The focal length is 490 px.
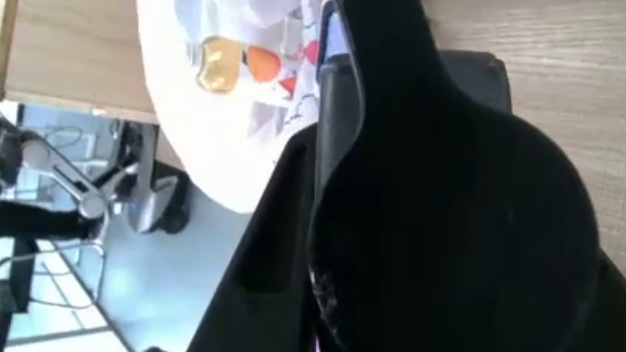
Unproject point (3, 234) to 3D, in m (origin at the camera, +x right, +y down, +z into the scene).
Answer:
(-1.732, 0.331, 2.888)

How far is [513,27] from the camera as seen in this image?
41.3 cm

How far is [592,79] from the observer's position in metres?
0.358

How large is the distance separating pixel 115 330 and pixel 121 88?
98.01 inches

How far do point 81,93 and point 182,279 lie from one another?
67.94 inches

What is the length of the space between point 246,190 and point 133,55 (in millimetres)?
474

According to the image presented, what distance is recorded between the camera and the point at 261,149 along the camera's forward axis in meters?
0.603

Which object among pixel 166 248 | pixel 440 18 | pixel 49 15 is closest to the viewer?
pixel 440 18

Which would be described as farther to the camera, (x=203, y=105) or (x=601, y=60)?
(x=203, y=105)

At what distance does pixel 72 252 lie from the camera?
3.583m

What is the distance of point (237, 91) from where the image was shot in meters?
0.520

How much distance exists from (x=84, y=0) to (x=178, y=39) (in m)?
0.426

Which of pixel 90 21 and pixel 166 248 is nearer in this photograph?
pixel 90 21

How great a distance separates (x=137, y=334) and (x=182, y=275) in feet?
1.893

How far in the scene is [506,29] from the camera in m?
0.418

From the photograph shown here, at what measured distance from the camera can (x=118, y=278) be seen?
121.85 inches

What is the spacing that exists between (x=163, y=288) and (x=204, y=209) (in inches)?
21.32

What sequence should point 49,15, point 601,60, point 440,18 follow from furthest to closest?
1. point 49,15
2. point 440,18
3. point 601,60

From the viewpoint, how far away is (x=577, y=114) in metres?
0.364

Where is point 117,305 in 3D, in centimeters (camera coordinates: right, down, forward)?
(-117.6, 78.0, 306.1)

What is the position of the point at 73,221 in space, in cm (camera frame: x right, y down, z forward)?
(-146.0, 27.8, 312.3)

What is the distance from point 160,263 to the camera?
8.812 feet
